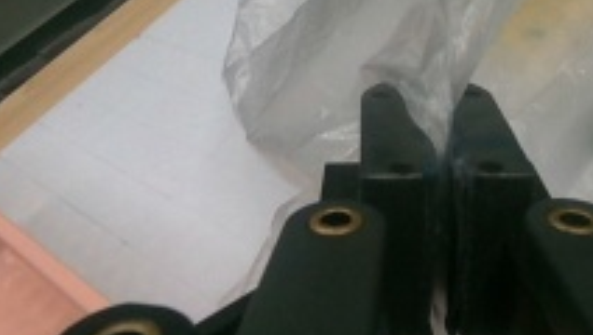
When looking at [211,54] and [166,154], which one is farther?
[211,54]

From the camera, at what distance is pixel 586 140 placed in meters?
0.239

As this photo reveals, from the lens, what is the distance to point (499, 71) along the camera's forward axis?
0.935 ft

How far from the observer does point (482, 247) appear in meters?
0.084

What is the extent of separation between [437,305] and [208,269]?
197 mm

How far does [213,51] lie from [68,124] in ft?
0.330

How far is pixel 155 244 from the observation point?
30.0 centimetres

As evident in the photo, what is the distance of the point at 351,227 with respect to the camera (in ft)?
0.258

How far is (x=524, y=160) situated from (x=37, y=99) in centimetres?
45.1

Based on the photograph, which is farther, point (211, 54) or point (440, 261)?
point (211, 54)

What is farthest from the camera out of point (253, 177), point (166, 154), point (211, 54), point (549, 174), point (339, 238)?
point (211, 54)

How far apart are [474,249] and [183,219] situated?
0.235 meters

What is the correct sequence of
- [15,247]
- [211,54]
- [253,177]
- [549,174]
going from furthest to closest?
[211,54]
[253,177]
[549,174]
[15,247]

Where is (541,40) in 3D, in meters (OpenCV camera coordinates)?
(0.121, -0.063, 0.287)

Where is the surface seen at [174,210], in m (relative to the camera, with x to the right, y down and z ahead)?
(-0.058, 0.021, 0.311)

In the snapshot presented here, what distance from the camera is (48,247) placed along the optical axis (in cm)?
33.0

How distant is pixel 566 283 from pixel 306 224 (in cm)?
3.3

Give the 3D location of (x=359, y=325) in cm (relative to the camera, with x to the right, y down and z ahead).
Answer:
(0.6, 1.6, 6.1)

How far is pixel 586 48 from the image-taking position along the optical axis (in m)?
0.272

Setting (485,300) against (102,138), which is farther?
(102,138)

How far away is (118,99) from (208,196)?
0.420ft

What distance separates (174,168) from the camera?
1.095ft

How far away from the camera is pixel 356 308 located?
6.3 centimetres
